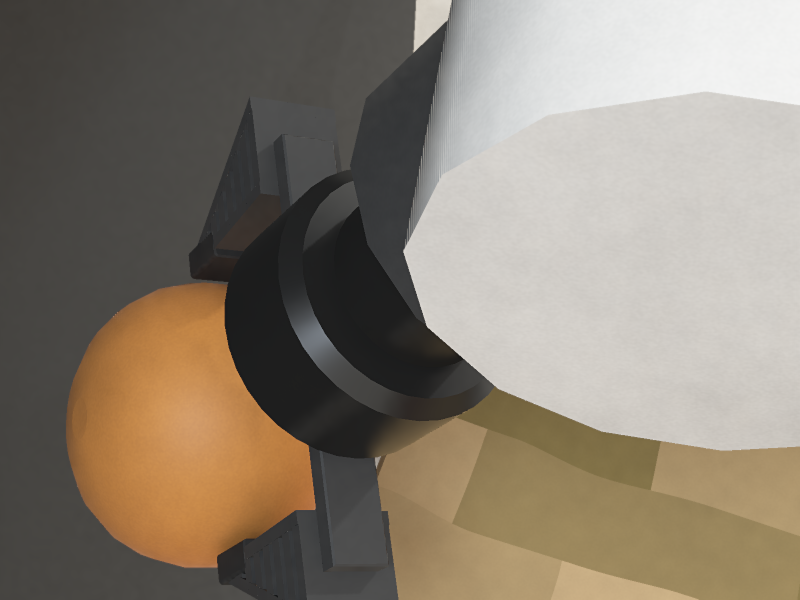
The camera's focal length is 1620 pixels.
Q: Guess how far the point at (630, 49) is from the lens.
A: 22.7 cm
Q: Is the point at (352, 146) less than 200 cm out from the lens?
A: yes
Q: please estimate depth for the point at (669, 113)
A: 22.2 cm
Q: Find the distance between the point at (98, 444) and the point at (352, 146).
A: 59.2 cm
Q: Say which is more distant from the camera: the point at (67, 221) or the point at (687, 58).
A: the point at (67, 221)
Q: Say the depth of the point at (301, 421).
A: 37.4 cm
Q: Let me check the distance from the point at (669, 113) to the point at (67, 221).
A: 38.5 cm
Q: Where along the depth axis is the point at (98, 444), counting from the camera?
A: 42.4 cm
